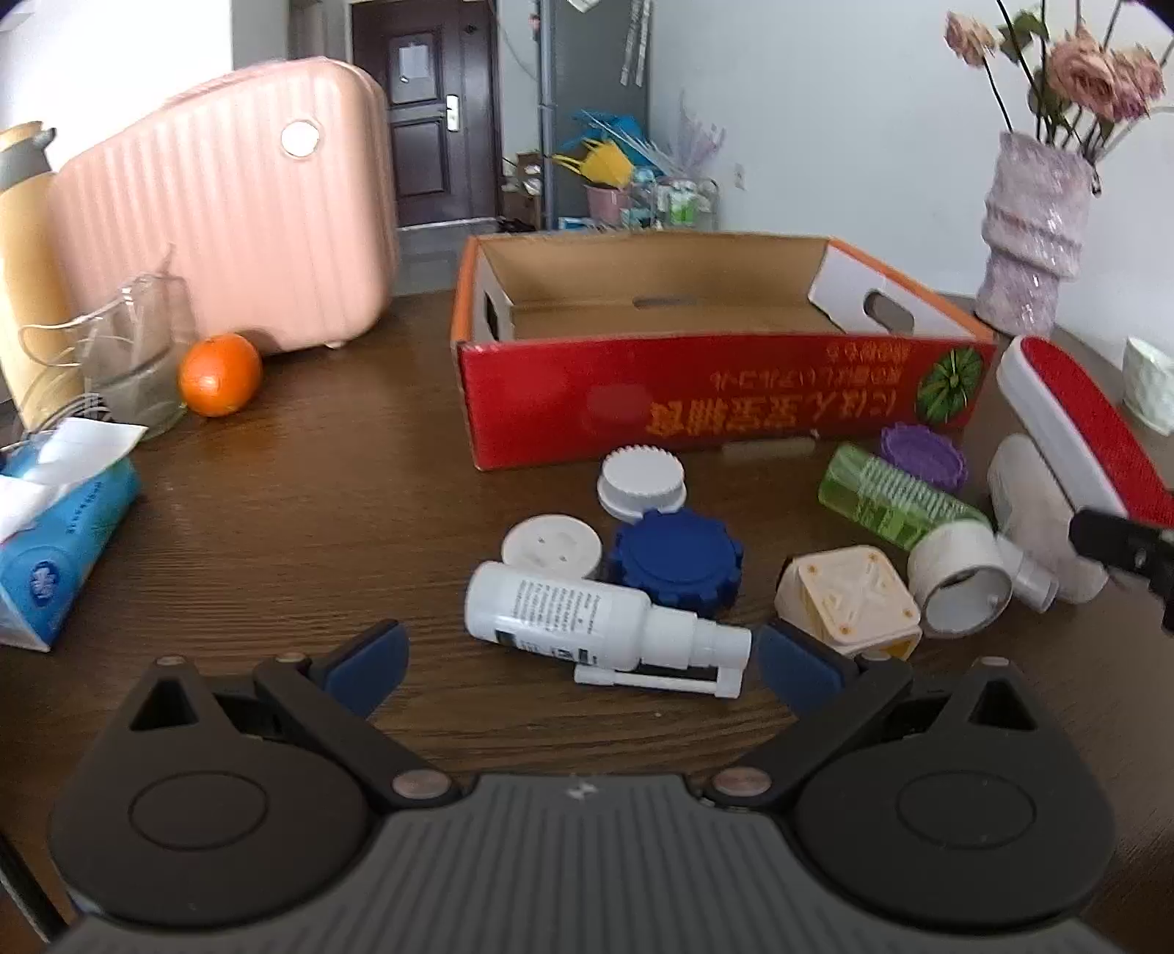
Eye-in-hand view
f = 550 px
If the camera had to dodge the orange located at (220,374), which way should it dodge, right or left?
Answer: right
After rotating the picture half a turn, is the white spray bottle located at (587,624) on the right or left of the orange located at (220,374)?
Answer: left
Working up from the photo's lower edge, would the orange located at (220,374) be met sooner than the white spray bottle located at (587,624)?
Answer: no
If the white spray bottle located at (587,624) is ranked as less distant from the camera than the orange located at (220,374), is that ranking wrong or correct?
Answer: correct
